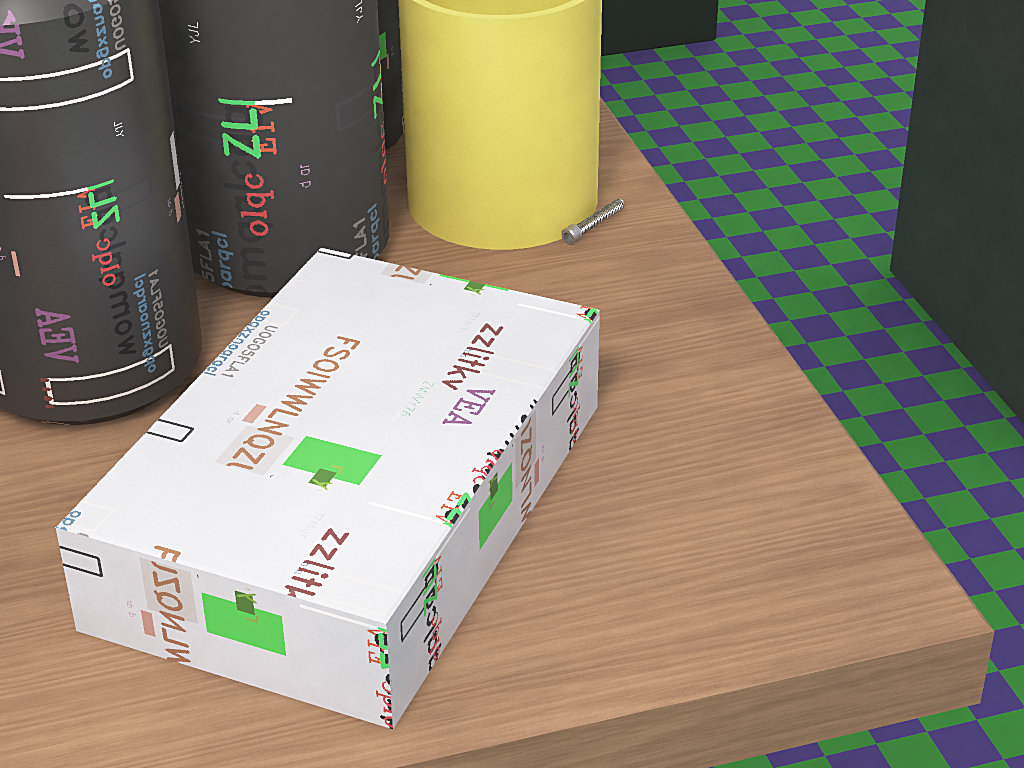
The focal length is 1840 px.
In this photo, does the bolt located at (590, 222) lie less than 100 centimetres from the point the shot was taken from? Yes.
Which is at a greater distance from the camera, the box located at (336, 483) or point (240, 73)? Point (240, 73).
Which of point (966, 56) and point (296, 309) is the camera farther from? Point (966, 56).
